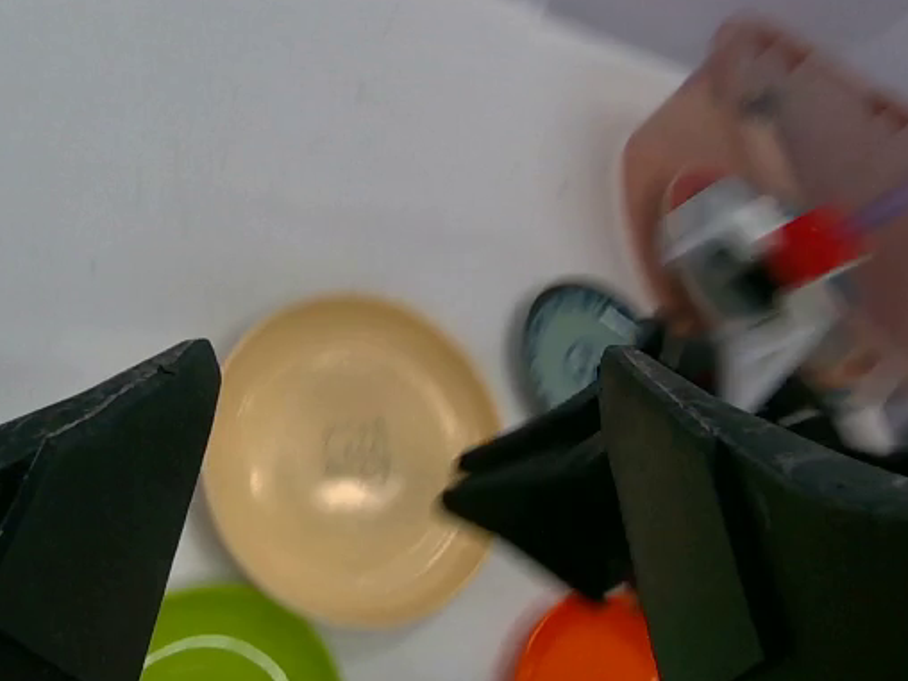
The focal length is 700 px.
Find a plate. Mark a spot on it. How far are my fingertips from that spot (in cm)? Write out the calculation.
Where the fingertips would meet: at (404, 359), depth ≈ 14.9 cm
Plate: at (349, 408), depth ≈ 43.4 cm
Forward = object depth - fingertip depth = 43.4 - 14.9 = 28.5 cm
Right of the fingertips ≈ -4.4 cm
Down from the fingertips ≈ 6.2 cm
Distance = sqrt(forward^2 + right^2 + down^2) = sqrt(28.5^2 + (-4.4)^2 + 6.2^2) = 29.5 cm
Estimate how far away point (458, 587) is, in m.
0.400
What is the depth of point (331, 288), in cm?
46.3
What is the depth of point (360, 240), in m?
0.489
